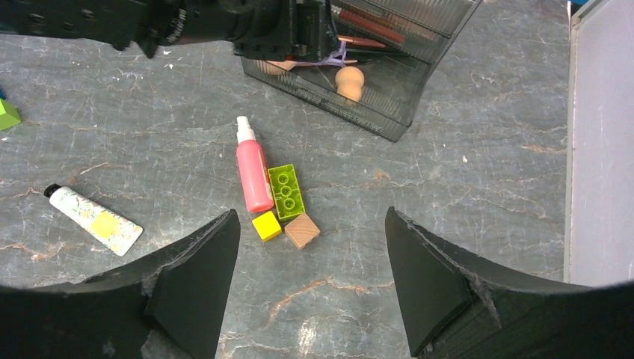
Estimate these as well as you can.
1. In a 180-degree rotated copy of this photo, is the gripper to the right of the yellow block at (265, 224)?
no
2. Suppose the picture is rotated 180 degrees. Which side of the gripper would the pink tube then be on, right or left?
right
